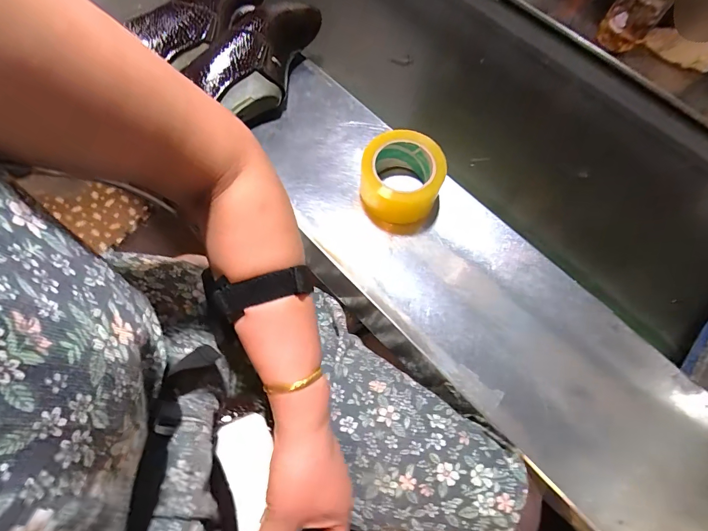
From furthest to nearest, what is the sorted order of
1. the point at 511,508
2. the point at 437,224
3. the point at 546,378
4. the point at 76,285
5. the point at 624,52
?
the point at 624,52
the point at 437,224
the point at 546,378
the point at 511,508
the point at 76,285

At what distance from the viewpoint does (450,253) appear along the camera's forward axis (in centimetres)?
51.5

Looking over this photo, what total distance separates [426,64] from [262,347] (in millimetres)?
916

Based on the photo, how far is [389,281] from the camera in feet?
1.565

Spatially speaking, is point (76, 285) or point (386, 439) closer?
point (76, 285)

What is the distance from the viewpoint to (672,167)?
726 mm

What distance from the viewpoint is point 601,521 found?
0.401 meters

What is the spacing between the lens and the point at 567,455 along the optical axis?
42.7 cm

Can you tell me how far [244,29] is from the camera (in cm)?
51.3

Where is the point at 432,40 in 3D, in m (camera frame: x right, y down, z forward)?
(0.176, -0.500, 0.831)

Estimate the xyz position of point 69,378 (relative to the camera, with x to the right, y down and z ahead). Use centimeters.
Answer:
(-12.6, 5.0, 16.6)

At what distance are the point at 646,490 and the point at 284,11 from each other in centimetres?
77.3

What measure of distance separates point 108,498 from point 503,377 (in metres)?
0.400

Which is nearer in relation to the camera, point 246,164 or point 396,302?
point 246,164

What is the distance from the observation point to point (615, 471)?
42.2 cm

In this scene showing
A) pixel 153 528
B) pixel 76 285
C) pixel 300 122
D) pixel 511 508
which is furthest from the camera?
pixel 300 122

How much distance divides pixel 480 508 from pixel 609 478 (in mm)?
173

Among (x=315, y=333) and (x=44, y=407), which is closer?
(x=44, y=407)

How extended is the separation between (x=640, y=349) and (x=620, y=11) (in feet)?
2.209

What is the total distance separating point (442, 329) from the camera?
18.62 inches

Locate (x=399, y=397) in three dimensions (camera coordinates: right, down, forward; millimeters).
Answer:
(49, 142, 402)

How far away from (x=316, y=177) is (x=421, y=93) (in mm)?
686

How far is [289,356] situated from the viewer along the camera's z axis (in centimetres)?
28.5
